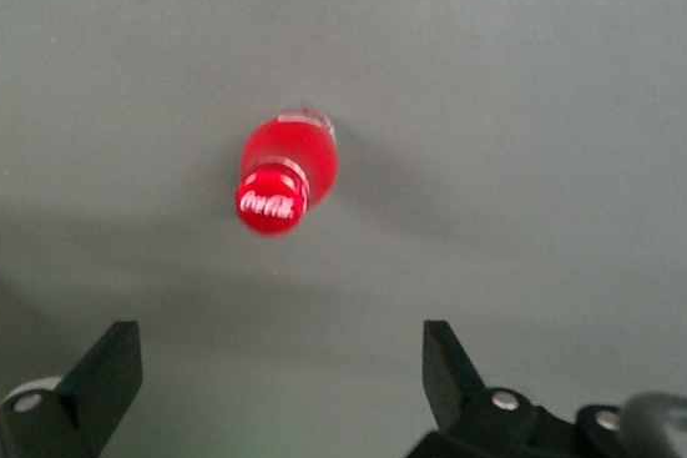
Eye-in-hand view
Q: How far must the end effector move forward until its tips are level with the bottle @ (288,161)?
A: 4.2 centimeters
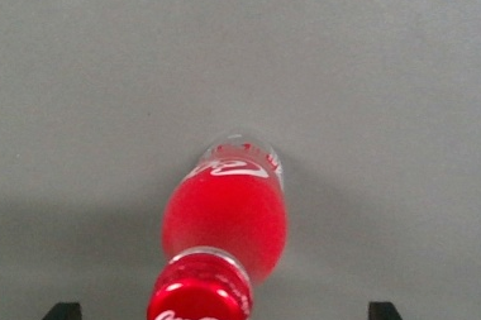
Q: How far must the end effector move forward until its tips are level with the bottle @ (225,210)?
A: 2.0 centimeters
